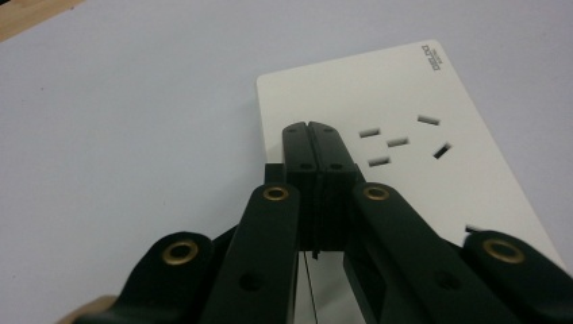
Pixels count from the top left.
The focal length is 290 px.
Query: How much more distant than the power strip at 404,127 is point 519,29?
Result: 4.2 cm
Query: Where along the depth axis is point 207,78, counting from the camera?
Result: 18.2 cm
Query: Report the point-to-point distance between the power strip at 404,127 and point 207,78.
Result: 12.1 cm
